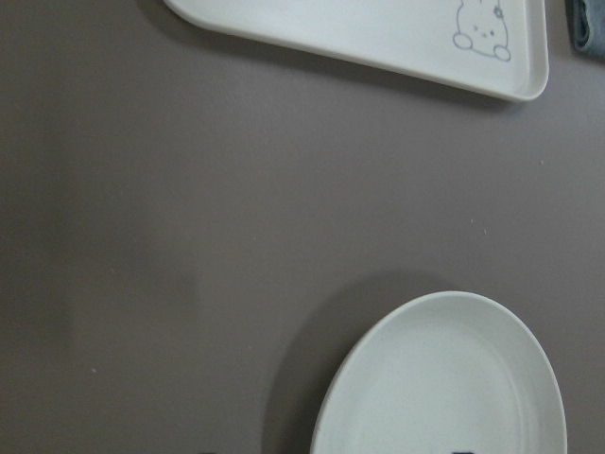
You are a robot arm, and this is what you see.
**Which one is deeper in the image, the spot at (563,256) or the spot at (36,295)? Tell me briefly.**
The spot at (563,256) lies farther out.

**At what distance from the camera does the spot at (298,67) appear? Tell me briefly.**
297 mm.

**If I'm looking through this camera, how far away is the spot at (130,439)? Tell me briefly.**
That's 226 mm.

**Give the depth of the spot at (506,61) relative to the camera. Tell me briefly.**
Its depth is about 382 mm.

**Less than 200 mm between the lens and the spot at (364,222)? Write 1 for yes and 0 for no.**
0

